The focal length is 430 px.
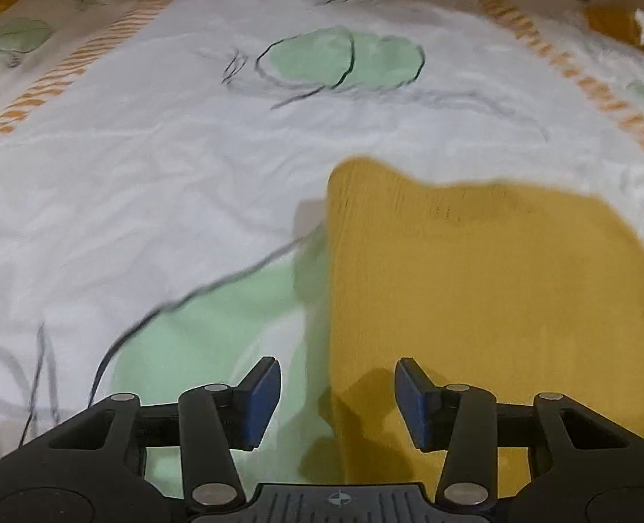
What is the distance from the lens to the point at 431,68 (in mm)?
515

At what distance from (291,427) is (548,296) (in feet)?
0.481

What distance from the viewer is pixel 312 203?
0.297 m

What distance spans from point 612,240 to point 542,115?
0.879 feet

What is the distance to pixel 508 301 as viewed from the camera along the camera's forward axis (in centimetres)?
19.9

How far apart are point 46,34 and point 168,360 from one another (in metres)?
0.793

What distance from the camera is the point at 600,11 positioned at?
0.968 meters

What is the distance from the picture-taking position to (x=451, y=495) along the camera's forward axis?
59 millimetres

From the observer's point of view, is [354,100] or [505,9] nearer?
[354,100]

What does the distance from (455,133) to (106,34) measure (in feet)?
2.243

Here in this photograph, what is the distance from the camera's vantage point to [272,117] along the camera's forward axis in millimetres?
402

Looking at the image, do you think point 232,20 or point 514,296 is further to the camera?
point 232,20

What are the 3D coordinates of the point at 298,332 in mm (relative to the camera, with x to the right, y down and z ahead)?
(-12, 35, 211)

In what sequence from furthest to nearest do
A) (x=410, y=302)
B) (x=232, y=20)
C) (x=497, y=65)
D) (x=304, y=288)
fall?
(x=232, y=20)
(x=497, y=65)
(x=304, y=288)
(x=410, y=302)

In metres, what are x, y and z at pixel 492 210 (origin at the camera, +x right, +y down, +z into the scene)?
(0.104, -0.032, 0.247)

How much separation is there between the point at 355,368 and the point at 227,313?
8.3 centimetres

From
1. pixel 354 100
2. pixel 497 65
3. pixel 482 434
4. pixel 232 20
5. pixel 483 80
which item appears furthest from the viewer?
pixel 232 20

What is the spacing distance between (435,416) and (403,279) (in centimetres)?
10.4

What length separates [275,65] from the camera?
52.7 cm

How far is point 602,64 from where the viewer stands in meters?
0.686

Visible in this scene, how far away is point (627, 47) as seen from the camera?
0.768 meters

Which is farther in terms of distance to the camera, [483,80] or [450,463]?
[483,80]

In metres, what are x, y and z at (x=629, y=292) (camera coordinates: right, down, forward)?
(0.177, 0.017, 0.199)
